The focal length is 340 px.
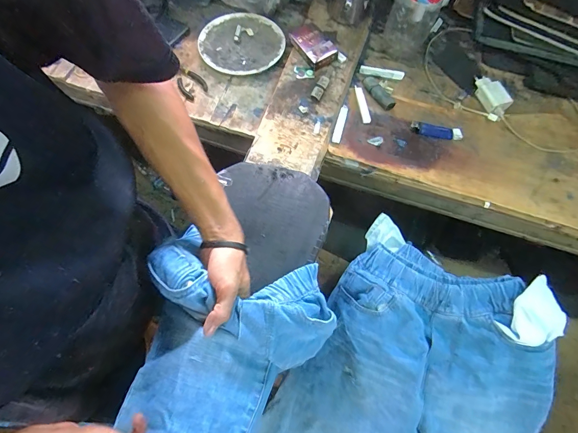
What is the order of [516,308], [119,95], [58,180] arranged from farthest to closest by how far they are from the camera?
[516,308] > [119,95] > [58,180]

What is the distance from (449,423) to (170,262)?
1.761 ft

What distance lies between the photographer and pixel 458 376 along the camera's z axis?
556mm

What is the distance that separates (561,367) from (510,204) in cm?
105.4

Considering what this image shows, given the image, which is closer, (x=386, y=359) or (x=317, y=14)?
(x=386, y=359)

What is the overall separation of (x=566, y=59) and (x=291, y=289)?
725 mm

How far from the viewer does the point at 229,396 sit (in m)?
0.405

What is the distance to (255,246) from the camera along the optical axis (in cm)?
50.1

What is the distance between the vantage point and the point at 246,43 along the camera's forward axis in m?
0.701

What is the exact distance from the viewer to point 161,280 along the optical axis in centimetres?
41.3

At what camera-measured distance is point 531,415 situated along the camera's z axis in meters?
0.535

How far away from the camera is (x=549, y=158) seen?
2.089 feet

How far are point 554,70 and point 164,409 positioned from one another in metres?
0.907

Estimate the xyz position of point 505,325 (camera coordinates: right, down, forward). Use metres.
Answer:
(0.339, 0.170, 0.522)

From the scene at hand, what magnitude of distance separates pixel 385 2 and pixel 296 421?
37.16 inches

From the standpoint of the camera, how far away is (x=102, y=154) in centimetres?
37.6

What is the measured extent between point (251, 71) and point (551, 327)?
2.206 feet

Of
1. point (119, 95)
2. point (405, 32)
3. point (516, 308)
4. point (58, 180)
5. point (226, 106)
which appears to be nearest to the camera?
point (58, 180)

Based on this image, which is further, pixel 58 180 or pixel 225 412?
pixel 225 412

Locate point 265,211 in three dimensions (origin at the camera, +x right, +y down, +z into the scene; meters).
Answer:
(-0.037, -0.008, 0.528)

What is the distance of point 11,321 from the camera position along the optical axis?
0.261 meters

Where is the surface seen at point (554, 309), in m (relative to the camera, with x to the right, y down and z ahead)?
(0.411, 0.143, 0.515)

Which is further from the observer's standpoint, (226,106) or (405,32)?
(405,32)
